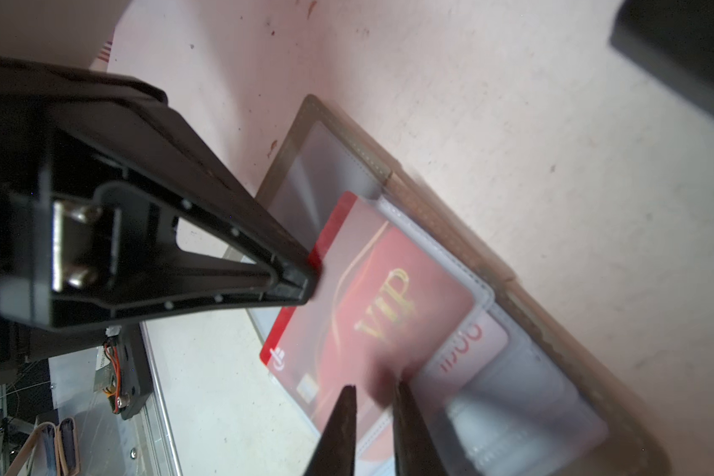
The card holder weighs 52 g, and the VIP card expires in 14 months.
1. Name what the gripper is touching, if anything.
a red VIP card
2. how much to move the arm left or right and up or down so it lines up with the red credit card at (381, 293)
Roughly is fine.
Before approaching the red credit card at (381, 293), the arm must first move 3 millimeters to the right and 30 millimeters up.
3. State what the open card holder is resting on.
a white surface
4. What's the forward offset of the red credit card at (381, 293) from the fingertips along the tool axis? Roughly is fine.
Looking down the gripper's axis, the fingertips are behind the red credit card at (381, 293) by 15 millimeters.
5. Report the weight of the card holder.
The card holder weighs 52 g.
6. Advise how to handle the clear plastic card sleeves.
Hold the holder steady and slide cards gently so the thin plastic doesn't tear.
